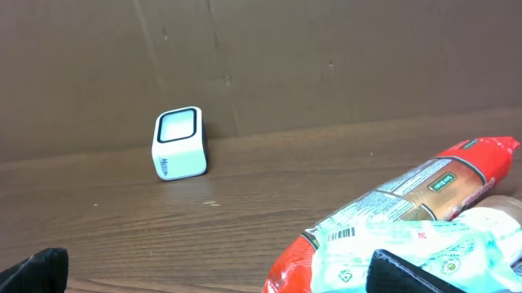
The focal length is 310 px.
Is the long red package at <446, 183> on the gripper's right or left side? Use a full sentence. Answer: The long red package at <446, 183> is positioned to the gripper's right.
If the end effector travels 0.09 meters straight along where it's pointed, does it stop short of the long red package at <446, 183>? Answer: Yes
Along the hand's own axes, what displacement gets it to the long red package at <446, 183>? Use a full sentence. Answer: Using the gripper's own axes, the move from the fingertips to the long red package at <446, 183> is 0.219 meters right, 0.078 meters down and 0.184 meters forward.
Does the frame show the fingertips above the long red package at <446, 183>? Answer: No.
